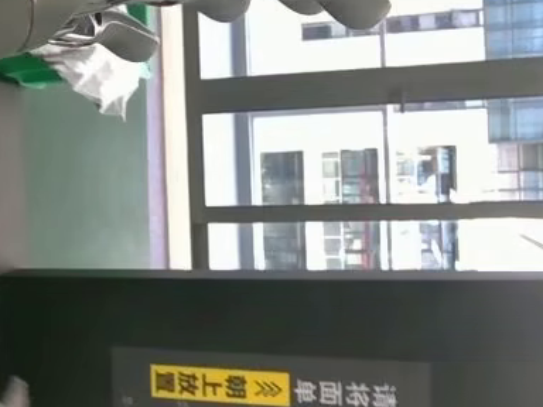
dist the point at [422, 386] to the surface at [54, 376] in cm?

About 24 cm

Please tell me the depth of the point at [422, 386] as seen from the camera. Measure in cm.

About 36 cm

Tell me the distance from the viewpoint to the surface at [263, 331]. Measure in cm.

About 38 cm

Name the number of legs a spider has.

Eight legs

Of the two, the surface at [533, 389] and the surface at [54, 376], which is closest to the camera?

The surface at [533, 389]

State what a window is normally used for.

A window lets in daylight and lets people see outside.

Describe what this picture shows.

A sideways view shows a framed window looking out on a pale building, a dark panel with a Chinese sign, a green surface, and parts of a grey gripper at the edge.

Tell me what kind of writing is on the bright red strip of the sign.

The bright strip is yellow rather than red, and it has dark Chinese characters on it.

